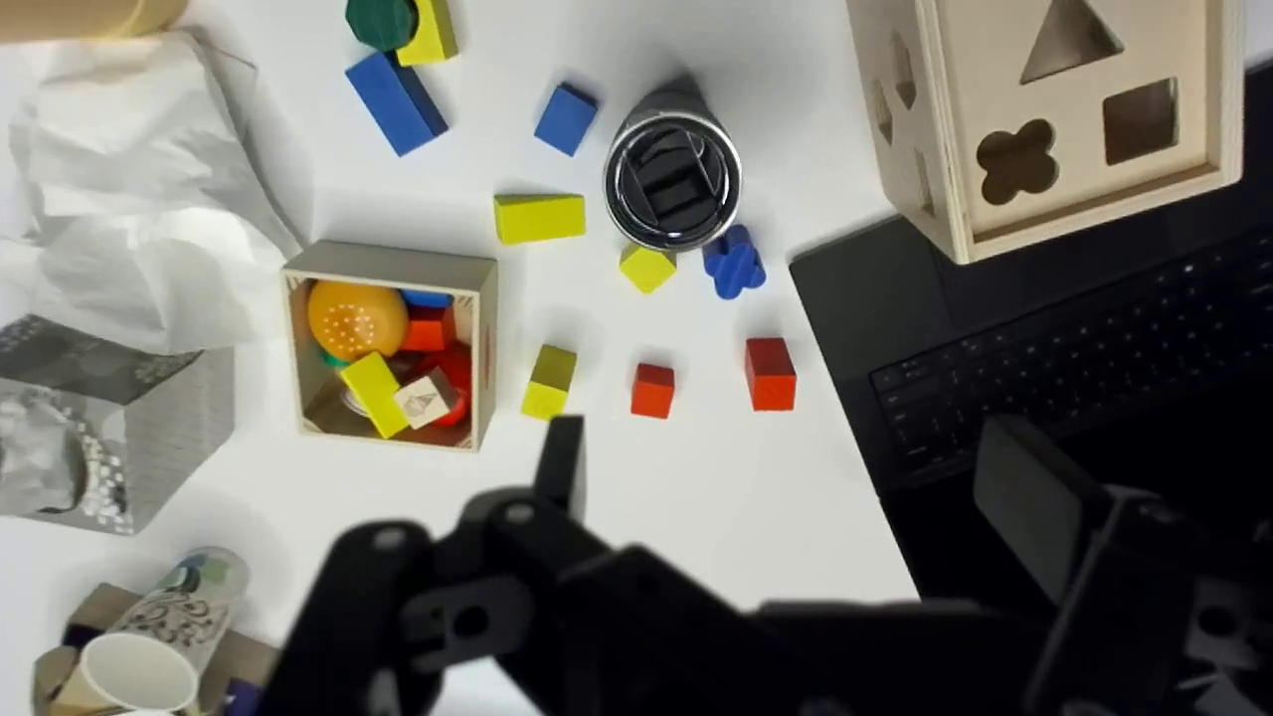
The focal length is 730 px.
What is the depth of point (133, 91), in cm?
43.6
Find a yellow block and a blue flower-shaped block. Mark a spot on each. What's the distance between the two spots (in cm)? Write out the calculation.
Yellow block: at (532, 217), depth ≈ 50.4 cm
Blue flower-shaped block: at (731, 260), depth ≈ 49.0 cm
Difference in the image plane ≈ 13.9 cm
Depth difference = 50.4 - 49.0 = 1.4 cm
Distance = sqrt(difference in the image plane^2 + depth difference^2) = sqrt(13.9^2 + 1.4^2) = 14.0 cm
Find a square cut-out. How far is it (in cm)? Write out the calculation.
Location: (1142, 110)
Edge pixels: (1132, 89), (1151, 153)
Size in the image = sqrt((1151 - 1132)^2 + (153 - 89)^2) = 67 px
True size ≈ 3.3 cm
Distance from the camera = focal length * true size / size in the image = 730 * 3.3 / 67 = 36.0 cm
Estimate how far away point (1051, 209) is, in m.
0.380
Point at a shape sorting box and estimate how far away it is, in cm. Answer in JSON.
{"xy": [1054, 105], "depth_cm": 35.7}
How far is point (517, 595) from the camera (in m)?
0.112
